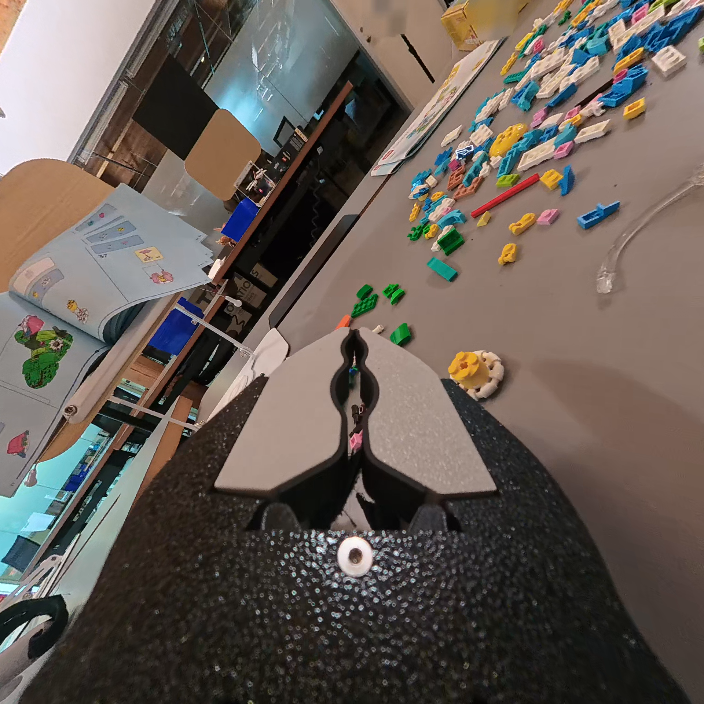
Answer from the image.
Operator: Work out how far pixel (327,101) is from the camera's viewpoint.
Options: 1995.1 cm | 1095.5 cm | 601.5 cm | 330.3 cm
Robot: 330.3 cm
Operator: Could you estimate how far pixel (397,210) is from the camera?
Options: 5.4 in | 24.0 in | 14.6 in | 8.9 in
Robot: 14.6 in
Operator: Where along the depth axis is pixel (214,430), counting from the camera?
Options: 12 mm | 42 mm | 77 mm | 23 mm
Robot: 77 mm
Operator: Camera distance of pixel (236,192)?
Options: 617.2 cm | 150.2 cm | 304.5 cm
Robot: 150.2 cm
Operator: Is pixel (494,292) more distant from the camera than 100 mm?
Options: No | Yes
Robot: Yes
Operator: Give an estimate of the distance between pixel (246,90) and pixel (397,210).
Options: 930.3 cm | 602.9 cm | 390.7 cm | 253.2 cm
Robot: 390.7 cm
